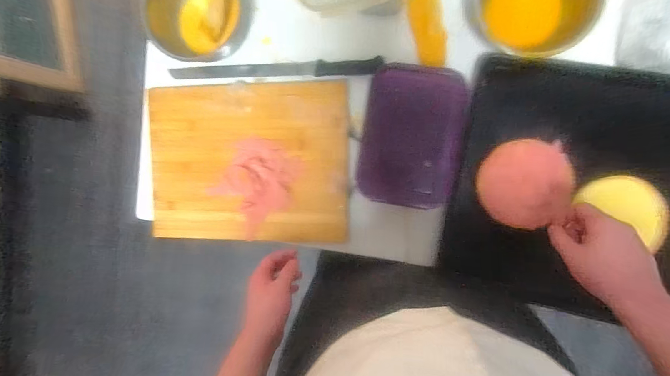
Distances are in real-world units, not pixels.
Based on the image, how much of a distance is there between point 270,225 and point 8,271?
75.88 inches

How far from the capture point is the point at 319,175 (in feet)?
2.040

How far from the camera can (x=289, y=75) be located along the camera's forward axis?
62.2 centimetres

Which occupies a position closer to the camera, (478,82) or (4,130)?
(478,82)

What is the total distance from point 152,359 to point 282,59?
200.5cm

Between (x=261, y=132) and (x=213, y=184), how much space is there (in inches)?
5.66

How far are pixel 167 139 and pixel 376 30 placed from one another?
0.451 meters

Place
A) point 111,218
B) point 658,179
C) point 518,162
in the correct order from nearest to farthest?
1. point 518,162
2. point 658,179
3. point 111,218

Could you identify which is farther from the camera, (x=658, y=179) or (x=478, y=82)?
(x=658, y=179)

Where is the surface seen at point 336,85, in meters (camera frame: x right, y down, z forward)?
(0.003, -0.189, 0.609)

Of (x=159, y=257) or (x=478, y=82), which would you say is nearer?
(x=478, y=82)

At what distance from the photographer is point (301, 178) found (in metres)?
0.624

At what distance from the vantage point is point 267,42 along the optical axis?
2.106 feet

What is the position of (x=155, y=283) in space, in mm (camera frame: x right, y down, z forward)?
(-984, 521, 1809)

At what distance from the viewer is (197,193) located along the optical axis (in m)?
0.657

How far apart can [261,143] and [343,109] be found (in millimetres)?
169

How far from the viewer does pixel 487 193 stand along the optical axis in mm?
566

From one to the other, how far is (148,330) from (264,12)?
1.927 m

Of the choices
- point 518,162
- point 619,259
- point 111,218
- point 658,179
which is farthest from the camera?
point 111,218

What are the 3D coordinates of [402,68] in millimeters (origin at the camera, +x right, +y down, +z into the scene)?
(99, -177, 486)

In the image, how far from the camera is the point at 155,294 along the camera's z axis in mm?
1832

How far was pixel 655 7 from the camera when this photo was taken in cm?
46.2

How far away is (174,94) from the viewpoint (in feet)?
2.100
